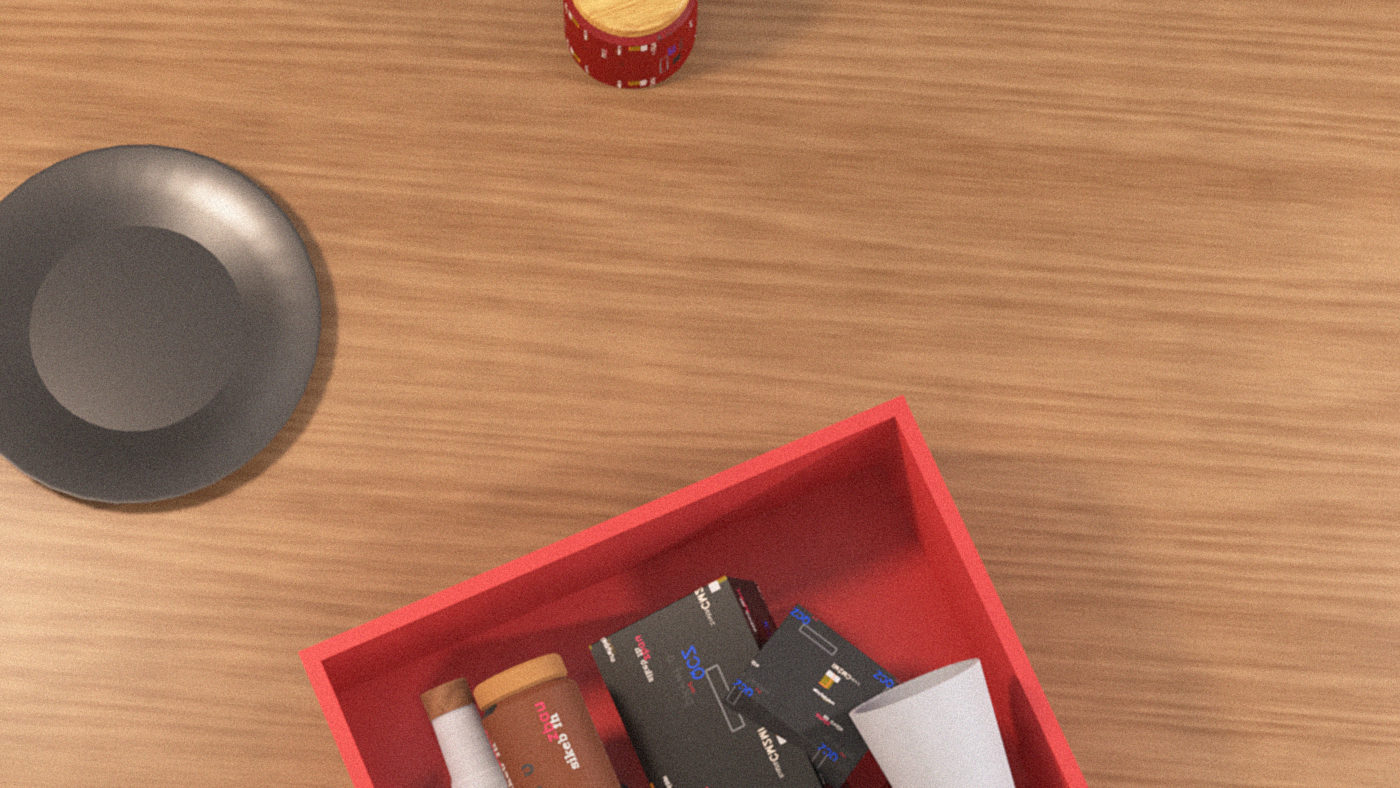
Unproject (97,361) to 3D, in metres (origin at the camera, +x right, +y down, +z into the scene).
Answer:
(-0.390, -0.021, 2.244)

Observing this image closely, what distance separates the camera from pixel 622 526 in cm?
210.4

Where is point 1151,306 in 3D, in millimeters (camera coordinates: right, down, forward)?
(296, -57, 2273)

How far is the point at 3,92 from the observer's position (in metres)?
2.29

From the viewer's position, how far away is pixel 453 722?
2.12m

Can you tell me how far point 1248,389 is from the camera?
2.26 m

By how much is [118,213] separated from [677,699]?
498 mm

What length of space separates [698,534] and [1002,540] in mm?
197

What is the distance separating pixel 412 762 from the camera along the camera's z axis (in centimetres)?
218.2

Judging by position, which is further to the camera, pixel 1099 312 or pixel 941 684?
pixel 1099 312

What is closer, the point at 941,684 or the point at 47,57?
the point at 941,684

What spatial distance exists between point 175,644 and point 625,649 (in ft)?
0.96

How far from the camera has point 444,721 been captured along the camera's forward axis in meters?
2.12

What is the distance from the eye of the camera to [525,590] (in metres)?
2.14

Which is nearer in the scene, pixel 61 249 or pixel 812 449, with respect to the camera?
pixel 812 449

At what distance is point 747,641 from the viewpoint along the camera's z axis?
2112mm

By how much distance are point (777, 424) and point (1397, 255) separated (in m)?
0.43
